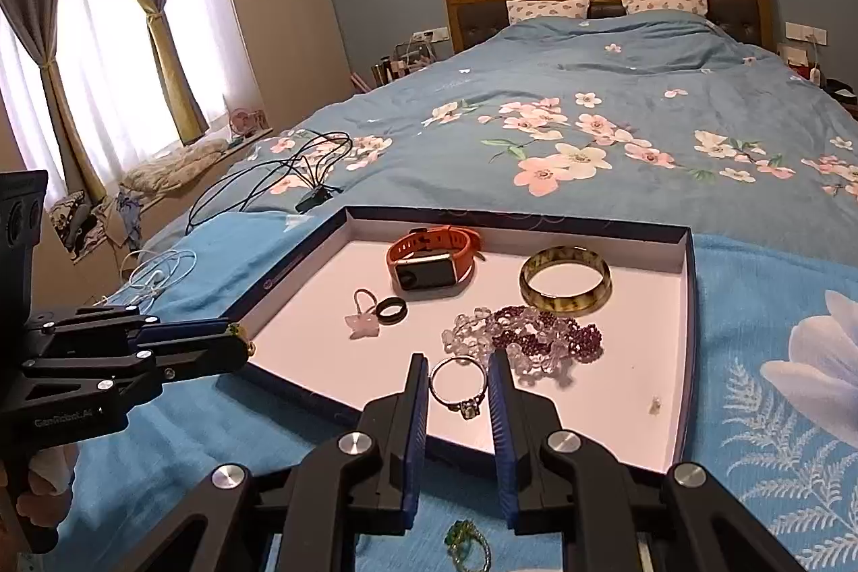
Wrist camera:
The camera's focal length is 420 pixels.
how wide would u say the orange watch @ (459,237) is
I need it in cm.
Approx. 6.4 cm.
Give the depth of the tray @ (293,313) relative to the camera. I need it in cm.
Approx. 30.9 cm.
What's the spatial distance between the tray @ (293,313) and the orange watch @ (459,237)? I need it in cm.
Approx. 14.5 cm.
